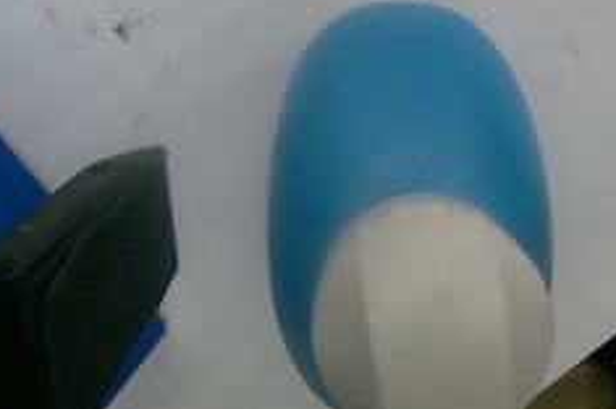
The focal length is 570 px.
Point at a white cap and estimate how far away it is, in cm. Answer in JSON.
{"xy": [433, 308], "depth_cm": 6.9}
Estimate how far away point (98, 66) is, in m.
0.256
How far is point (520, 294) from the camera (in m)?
0.072
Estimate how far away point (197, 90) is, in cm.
25.8
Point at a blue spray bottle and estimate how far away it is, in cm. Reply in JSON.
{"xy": [410, 239], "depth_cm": 7.4}
